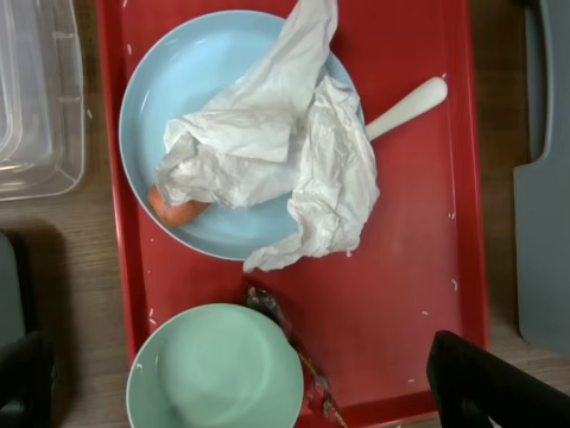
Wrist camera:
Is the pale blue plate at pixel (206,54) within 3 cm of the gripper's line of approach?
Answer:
No.
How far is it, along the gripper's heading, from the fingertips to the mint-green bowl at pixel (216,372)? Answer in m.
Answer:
About 0.145 m.
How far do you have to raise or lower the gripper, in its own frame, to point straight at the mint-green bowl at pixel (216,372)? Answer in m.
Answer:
It's 0.171 m down in the gripper's frame.
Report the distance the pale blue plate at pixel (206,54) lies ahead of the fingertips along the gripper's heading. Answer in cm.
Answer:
I'd say 24.4 cm.
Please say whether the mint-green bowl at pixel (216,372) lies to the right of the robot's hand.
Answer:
No.
